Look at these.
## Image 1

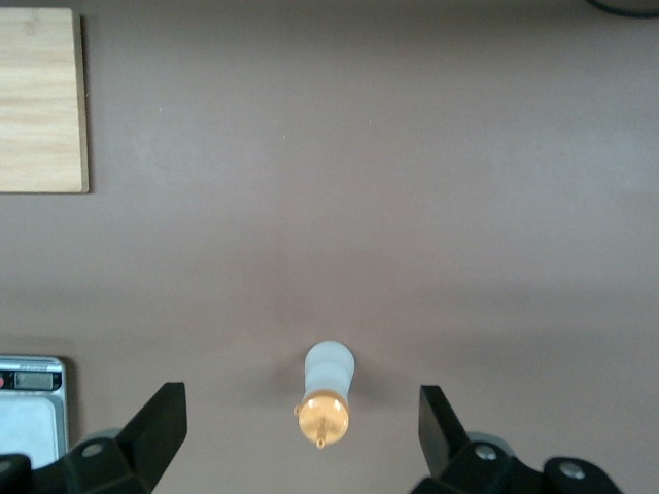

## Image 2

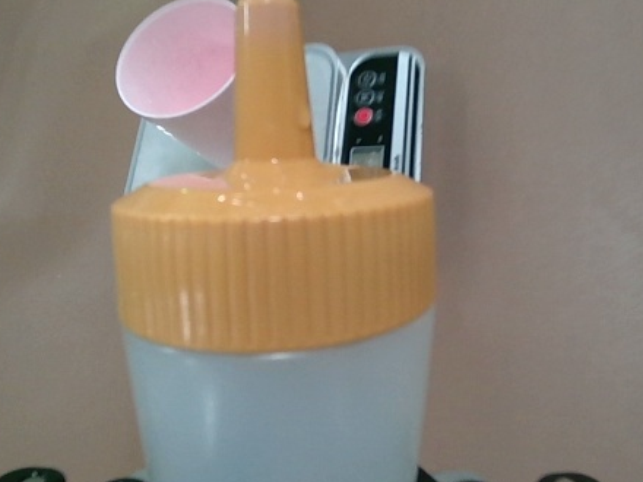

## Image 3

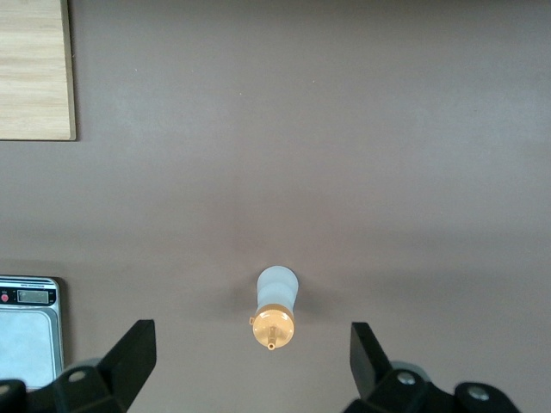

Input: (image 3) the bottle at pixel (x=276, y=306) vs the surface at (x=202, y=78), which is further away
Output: The surface at (x=202, y=78).
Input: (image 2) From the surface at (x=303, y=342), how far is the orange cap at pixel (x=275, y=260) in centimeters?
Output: 1.3 centimetres.
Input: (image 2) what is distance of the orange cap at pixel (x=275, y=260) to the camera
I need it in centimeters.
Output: 8.0 centimetres.
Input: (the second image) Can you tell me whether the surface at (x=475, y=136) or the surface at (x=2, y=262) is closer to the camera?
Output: The surface at (x=475, y=136).
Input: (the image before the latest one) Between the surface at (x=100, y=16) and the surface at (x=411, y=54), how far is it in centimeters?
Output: 31.7 centimetres.
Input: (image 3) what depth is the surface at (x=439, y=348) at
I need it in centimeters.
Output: 58.3 centimetres.
